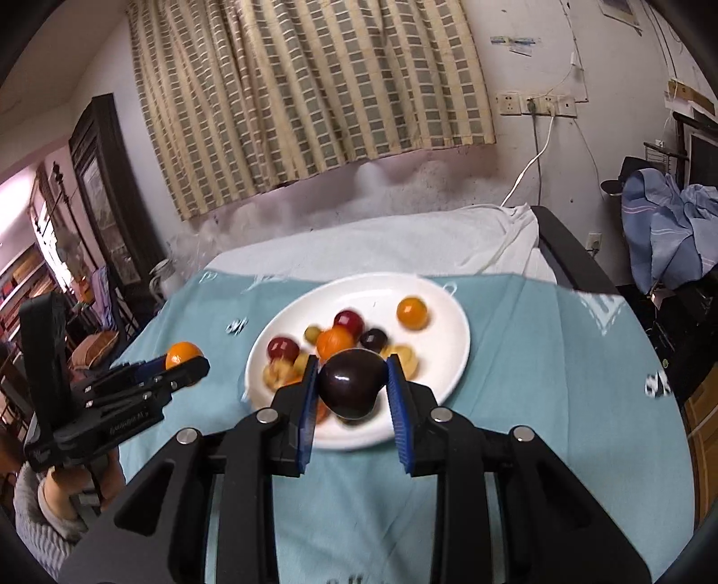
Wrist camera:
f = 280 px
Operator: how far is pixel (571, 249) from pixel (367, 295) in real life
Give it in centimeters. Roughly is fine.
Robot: 36 cm.
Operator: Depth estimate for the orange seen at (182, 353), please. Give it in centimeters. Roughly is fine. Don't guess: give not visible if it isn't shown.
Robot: 19 cm.
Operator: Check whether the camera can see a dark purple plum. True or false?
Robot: True.
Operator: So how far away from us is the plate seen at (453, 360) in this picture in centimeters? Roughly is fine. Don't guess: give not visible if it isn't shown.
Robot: 25 cm.
